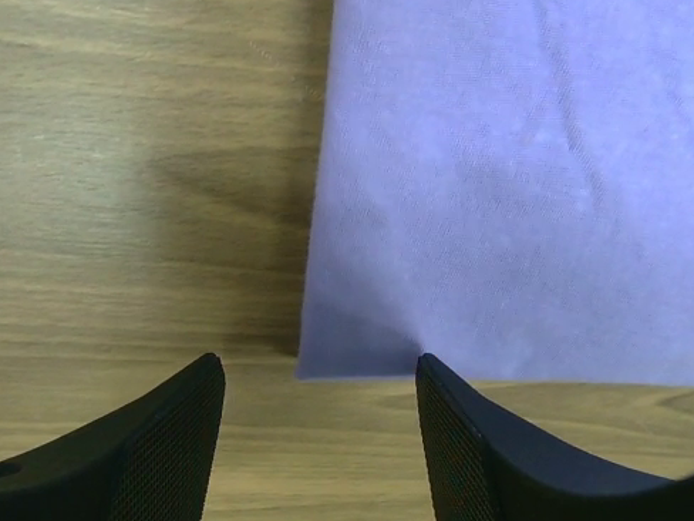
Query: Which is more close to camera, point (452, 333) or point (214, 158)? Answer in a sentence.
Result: Point (452, 333) and point (214, 158) differ in depth, and the closer of them is point (214, 158).
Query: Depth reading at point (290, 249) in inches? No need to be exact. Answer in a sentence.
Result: Along the camera's viewing axis, point (290, 249) is 6 inches out.
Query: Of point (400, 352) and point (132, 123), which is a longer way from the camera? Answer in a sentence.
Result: Between point (400, 352) and point (132, 123), the one lying at greater depth is point (400, 352).
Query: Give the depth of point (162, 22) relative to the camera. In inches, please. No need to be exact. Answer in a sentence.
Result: The depth at point (162, 22) is 5 inches.
